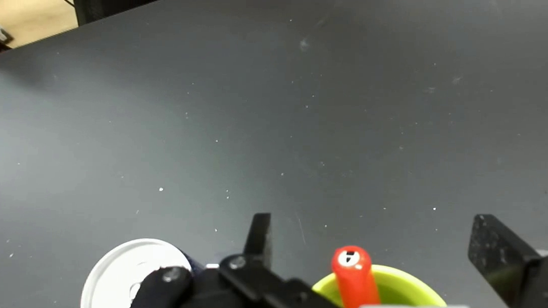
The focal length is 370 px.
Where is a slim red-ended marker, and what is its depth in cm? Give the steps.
Location: (350, 261)
Edge pixels: (337, 283), (371, 272)
Span in the image = √((371 − 337)² + (283 − 272)²) = 36 px
Actual span ≈ 1.5 cm
Depth = focal length × actual span ÷ span in the image = 370 × 1.5 ÷ 36 = 15.4 cm
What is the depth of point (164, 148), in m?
0.32
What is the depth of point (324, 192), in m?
0.30
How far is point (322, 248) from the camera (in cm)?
28.4
